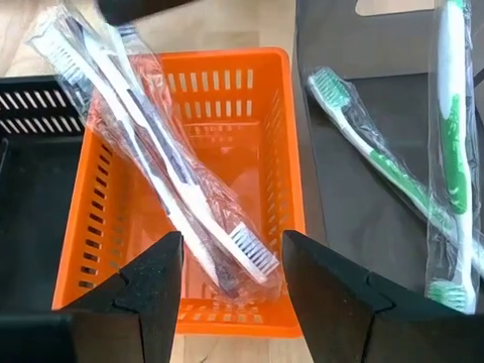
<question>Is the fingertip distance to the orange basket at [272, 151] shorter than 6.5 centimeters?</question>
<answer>nope</answer>
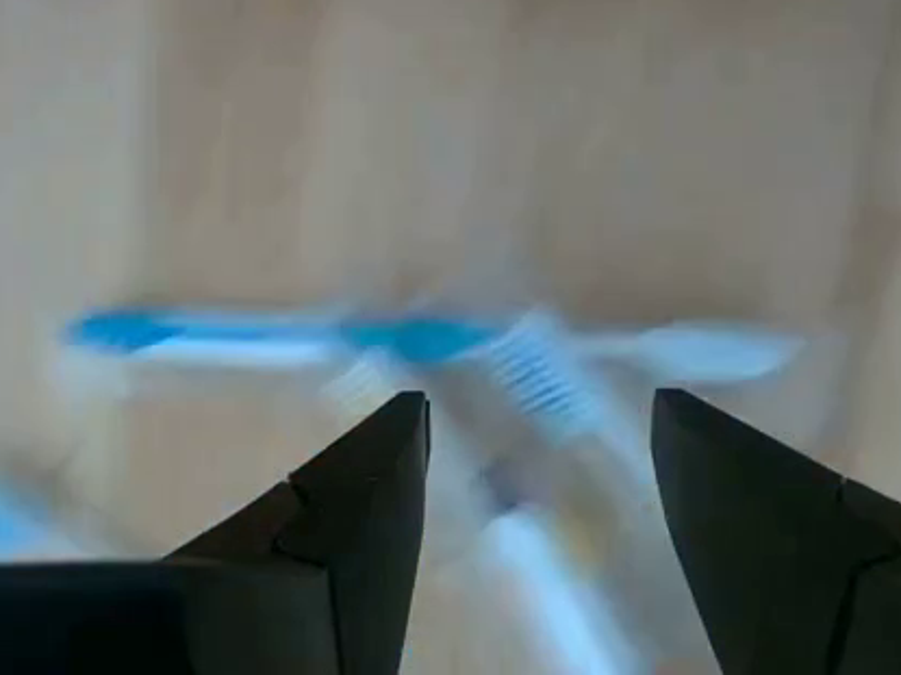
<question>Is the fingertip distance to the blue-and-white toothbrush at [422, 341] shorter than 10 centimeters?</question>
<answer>yep</answer>
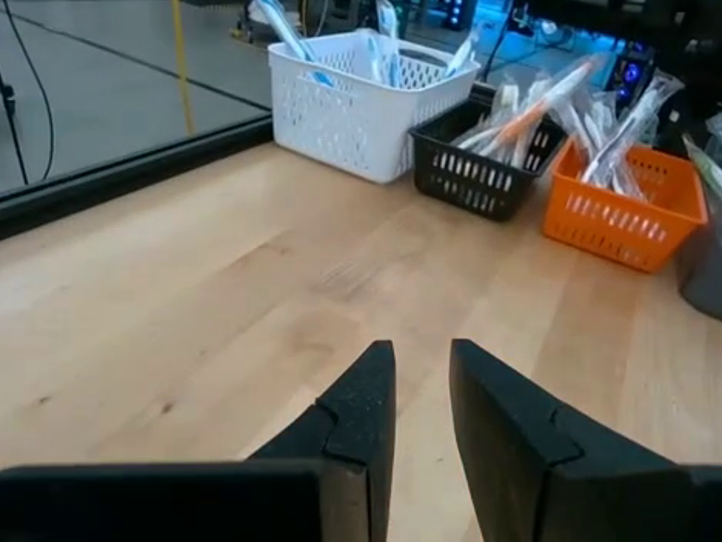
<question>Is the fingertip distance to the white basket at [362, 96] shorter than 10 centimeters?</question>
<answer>nope</answer>
